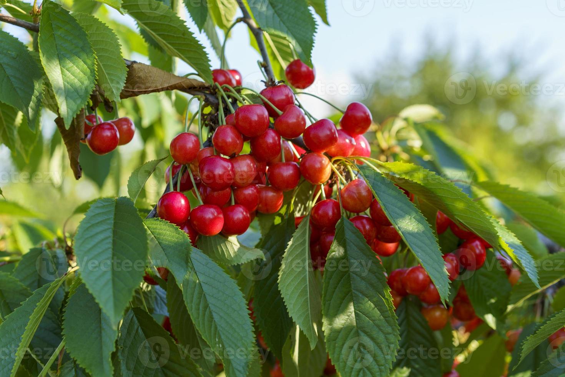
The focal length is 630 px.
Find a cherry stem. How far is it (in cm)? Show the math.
Pixel: (321, 100)
Edges: (295, 91), (344, 110)
Apparent span = √((344 − 295)² + (110 − 91)²) = 53 px
True span ≈ 3.6 cm
Distance = focal length × true span / apparent span = 630 × 3.6 / 53 = 42.8 cm
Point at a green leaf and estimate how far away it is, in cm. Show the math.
Pixel: (409, 226)
Edges: (365, 164), (448, 294)
Apparent span = √((448 − 365)² + (294 − 164)²) = 154 px
True span ≈ 8.4 cm
Distance = focal length × true span / apparent span = 630 × 8.4 / 154 = 34.4 cm
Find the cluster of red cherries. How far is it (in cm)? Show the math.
Pixel: (107, 133)
Edges: (80, 139), (135, 130)
Apparent span = √((135 − 80)² + (139 − 130)²) = 56 px
True span ≈ 3.4 cm
Distance = focal length × true span / apparent span = 630 × 3.4 / 56 = 38.2 cm
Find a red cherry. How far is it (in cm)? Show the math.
Pixel: (216, 172)
Edges: (200, 161), (233, 182)
Apparent span = √((233 − 200)² + (182 − 161)²) = 39 px
True span ≈ 2.2 cm
Distance = focal length × true span / apparent span = 630 × 2.2 / 39 = 35.5 cm
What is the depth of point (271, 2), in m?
0.393
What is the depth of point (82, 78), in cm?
32.9
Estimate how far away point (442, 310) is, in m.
0.459
